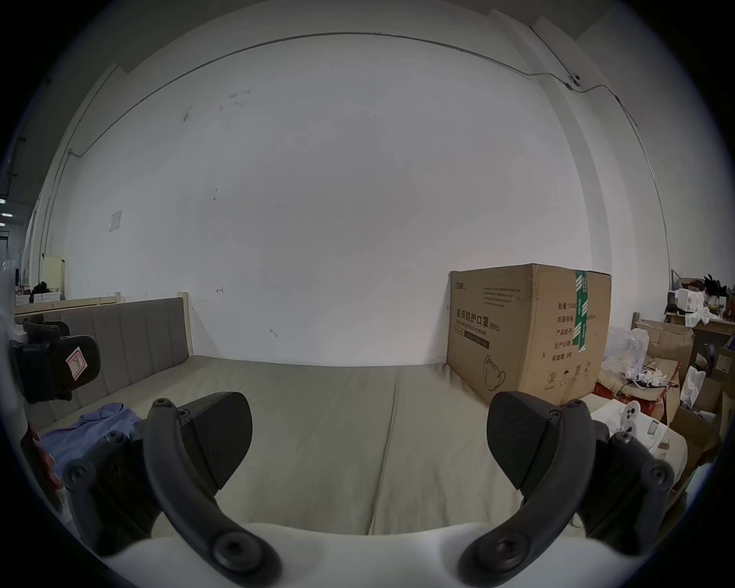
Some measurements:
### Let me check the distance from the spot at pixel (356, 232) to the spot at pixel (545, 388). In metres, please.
1.046 m

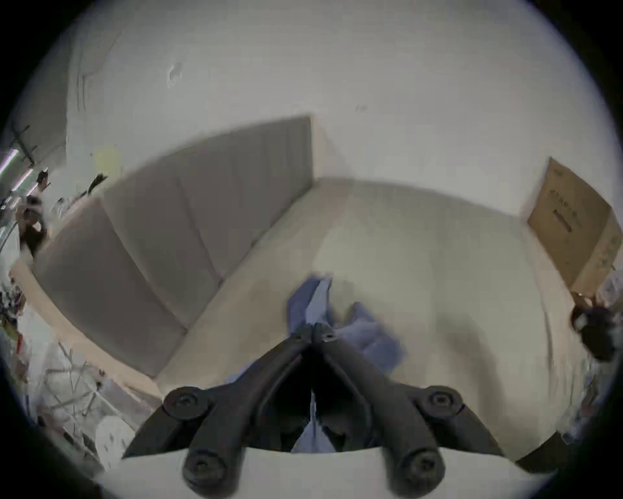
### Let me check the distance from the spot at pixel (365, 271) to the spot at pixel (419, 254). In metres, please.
0.203 m

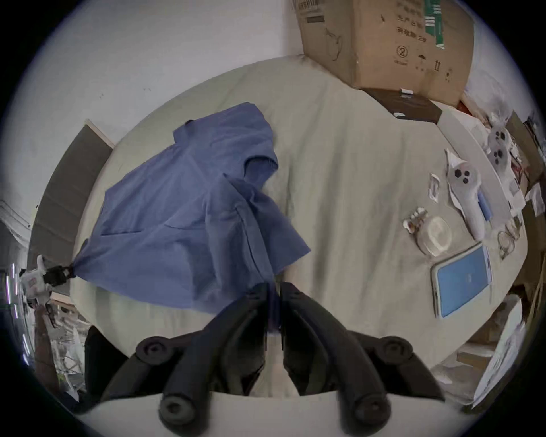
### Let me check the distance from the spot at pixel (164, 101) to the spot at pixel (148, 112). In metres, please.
0.146 m

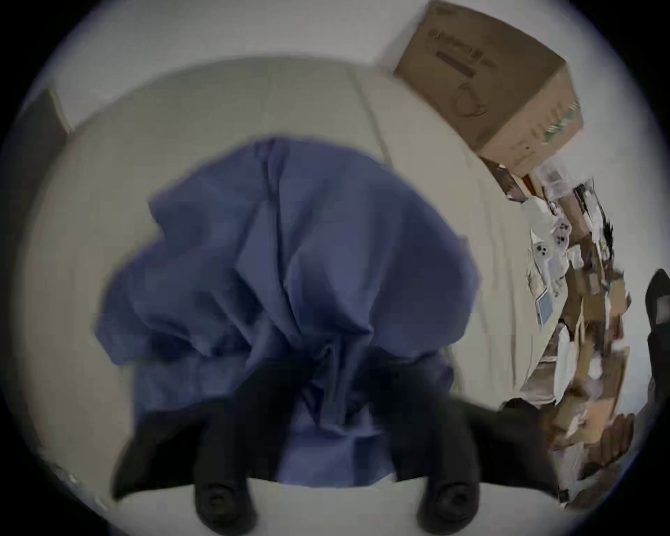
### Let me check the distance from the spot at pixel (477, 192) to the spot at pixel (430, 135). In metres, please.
0.147 m

